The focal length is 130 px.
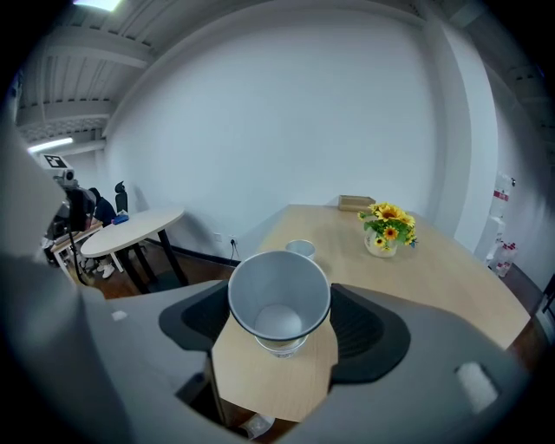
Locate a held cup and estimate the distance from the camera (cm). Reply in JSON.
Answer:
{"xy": [279, 299], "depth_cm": 10.7}

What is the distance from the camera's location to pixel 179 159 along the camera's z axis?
1.083 meters

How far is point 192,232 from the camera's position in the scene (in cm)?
141.3

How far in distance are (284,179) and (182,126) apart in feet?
3.809

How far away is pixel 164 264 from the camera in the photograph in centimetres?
142.0

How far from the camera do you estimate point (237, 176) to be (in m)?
1.009

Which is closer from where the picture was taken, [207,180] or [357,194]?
[357,194]

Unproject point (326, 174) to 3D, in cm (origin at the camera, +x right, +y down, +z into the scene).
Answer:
(32.9, -31.3, 83.6)

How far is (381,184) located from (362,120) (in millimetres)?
438

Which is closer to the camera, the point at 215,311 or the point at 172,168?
the point at 215,311

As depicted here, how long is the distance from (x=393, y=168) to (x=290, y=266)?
1037 mm

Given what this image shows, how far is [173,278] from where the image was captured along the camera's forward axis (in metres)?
1.203

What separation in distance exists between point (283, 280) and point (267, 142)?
38.00 inches

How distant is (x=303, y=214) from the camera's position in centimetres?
75.5

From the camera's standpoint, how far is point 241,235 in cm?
122.4

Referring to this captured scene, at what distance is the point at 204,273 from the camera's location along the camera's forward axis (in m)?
1.327

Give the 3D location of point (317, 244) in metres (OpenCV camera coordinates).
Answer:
(0.145, 0.086, 0.464)

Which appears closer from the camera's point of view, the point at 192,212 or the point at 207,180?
the point at 207,180
